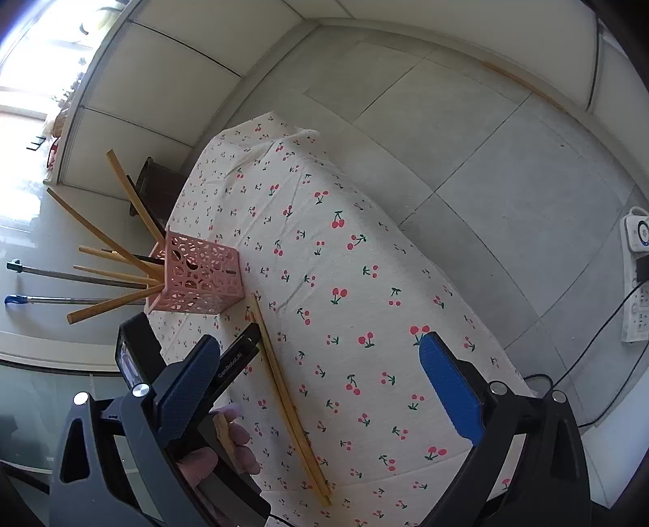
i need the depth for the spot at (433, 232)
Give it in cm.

Around 42 centimetres.

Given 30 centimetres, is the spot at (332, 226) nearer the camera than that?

yep

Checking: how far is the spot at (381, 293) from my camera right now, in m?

Estimated at 0.19 metres.

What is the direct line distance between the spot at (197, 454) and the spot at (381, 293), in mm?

Around 185 millimetres, point to point.

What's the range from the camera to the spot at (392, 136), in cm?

49 centimetres or so.

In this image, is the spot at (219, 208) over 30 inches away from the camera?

nope

